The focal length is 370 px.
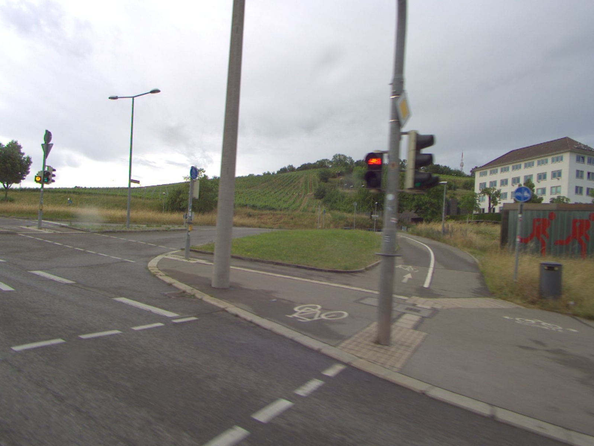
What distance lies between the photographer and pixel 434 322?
22.8 feet

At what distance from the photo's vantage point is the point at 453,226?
2751 cm

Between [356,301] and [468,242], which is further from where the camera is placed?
[468,242]

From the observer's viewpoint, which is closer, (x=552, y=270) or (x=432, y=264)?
(x=552, y=270)

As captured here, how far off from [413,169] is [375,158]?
0.58 metres

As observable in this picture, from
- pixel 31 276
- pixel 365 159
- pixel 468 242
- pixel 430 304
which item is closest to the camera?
pixel 365 159

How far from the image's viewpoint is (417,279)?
11.7 m

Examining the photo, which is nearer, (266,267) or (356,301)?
(356,301)

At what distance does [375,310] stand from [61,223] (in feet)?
74.0

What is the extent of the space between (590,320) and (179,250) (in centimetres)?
1359

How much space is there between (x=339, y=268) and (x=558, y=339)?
6590mm

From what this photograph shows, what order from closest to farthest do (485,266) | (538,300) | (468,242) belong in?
(538,300), (485,266), (468,242)

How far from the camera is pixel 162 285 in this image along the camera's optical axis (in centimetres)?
831

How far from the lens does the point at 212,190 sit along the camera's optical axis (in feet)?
140

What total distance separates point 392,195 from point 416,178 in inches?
16.2

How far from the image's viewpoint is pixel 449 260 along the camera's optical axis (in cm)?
1639

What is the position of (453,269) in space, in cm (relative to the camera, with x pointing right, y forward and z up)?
(587, 1391, -168)

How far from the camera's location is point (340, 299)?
828cm

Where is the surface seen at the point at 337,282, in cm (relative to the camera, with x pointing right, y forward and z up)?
(115, 1038, -162)

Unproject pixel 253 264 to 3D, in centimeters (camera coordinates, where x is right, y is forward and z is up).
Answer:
(-157, 1298, -141)

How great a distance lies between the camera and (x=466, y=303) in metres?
9.17

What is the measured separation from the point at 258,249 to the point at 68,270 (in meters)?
9.07

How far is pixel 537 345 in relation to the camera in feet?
20.4
